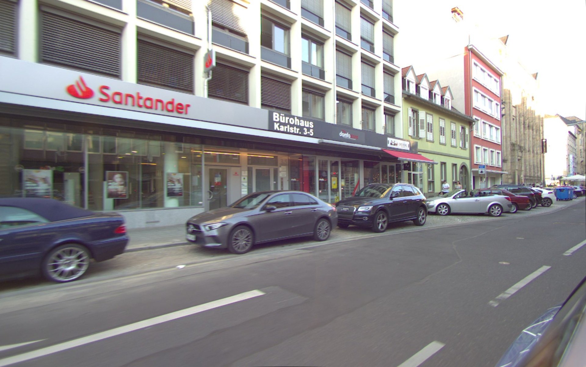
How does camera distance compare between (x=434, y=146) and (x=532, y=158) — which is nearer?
(x=434, y=146)

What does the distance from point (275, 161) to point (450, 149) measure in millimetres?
19939

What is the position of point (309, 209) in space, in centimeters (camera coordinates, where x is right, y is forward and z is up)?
(56, 850, -78)

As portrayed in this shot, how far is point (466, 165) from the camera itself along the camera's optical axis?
31213mm

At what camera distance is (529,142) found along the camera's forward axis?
49505 millimetres

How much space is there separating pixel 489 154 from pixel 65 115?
40.0 meters

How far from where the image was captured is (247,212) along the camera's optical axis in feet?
24.0

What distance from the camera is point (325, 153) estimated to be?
16568 millimetres

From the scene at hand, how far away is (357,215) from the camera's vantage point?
10104 millimetres

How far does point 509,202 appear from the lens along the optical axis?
15.3m

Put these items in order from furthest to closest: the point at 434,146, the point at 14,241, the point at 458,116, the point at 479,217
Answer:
1. the point at 458,116
2. the point at 434,146
3. the point at 479,217
4. the point at 14,241

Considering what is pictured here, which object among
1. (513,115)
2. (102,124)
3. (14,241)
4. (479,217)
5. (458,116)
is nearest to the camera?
(14,241)

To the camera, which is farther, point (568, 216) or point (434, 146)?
point (434, 146)

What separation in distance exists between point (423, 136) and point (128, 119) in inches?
865

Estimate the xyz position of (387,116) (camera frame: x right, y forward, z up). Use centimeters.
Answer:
(718, 2203, 443)

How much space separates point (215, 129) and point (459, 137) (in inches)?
1052

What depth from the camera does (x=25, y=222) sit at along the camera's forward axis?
5.79 metres

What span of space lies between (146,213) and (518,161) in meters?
48.1

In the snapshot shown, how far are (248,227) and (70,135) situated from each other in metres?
6.73

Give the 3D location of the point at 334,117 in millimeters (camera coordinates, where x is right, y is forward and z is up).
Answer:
(2555, 17136, 3405)

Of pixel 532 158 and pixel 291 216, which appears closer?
pixel 291 216

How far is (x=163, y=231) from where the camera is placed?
372 inches

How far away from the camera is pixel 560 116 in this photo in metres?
74.0
